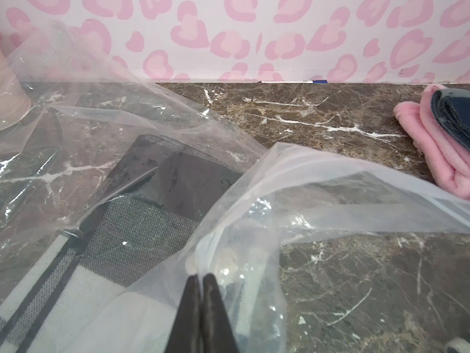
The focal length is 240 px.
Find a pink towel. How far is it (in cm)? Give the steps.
Position in the image: (458, 172)
Edge pixels: (420, 102), (467, 199)
Size in pixels = √((467 − 420)² + (199 − 102)²) = 108 px
Real size ≈ 15.1 cm
Depth = focal length × real size ÷ size in pixels = 240 × 15.1 ÷ 108 = 33.6 cm
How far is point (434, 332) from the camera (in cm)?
23.2
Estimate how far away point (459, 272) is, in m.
0.267
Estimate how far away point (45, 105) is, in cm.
39.1
